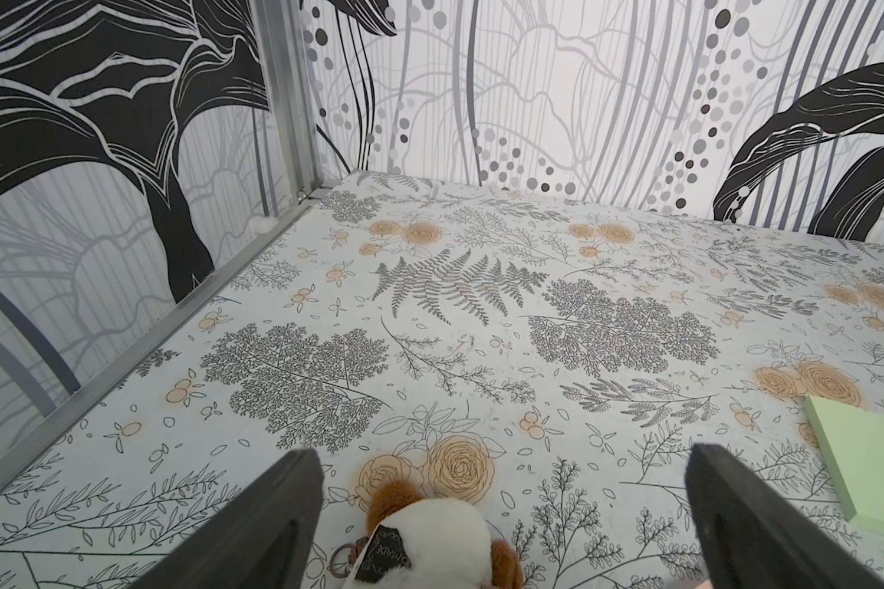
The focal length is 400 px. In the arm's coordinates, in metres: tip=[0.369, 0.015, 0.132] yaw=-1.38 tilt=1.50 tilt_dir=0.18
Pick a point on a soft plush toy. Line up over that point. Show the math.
Soft plush toy: at (430, 546)
Spot straight below the gripper: below the image
Gap right in the image ≈ -0.017 m
Gap up in the image ≈ 0.025 m
Image right, in the arm's axes = (cos(yaw), sin(yaw)) = (cos(-1.38), sin(-1.38)) = (0.190, -0.982)
Image up, in the arm's axes = (-sin(yaw), cos(yaw)) = (0.982, 0.190)
Move = gap right × image right + gap up × image up = -0.017 × (0.190, -0.982) + 0.025 × (0.982, 0.190) = (0.021, 0.021) m
New position = tip + move = (0.369, 0.015) + (0.021, 0.021) = (0.390, 0.036) m
Distance to move = √(0.021² + 0.021²) = 0.030 m
Lined up before moving (within 0.02 m)? 0.030 ≥ 0.02, so no
